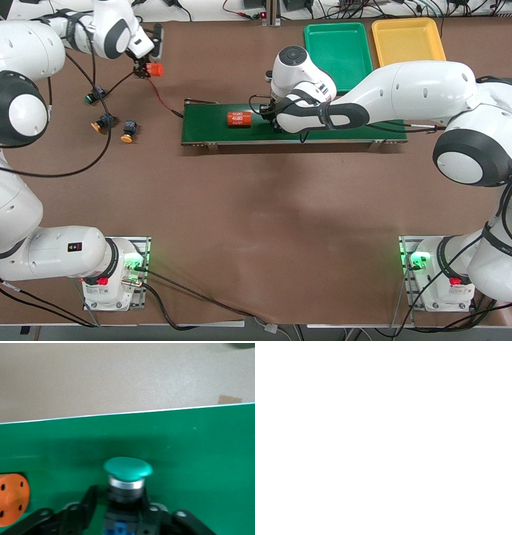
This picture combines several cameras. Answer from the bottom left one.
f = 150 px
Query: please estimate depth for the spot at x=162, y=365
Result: Approx. 7.8 inches
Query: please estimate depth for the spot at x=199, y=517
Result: Approx. 5.8 inches
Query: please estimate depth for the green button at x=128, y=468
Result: Approx. 5.1 inches
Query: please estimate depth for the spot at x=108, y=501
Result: Approx. 5.2 inches
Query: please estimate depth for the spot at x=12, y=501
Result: Approx. 5.6 inches
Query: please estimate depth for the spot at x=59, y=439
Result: Approx. 5.8 inches
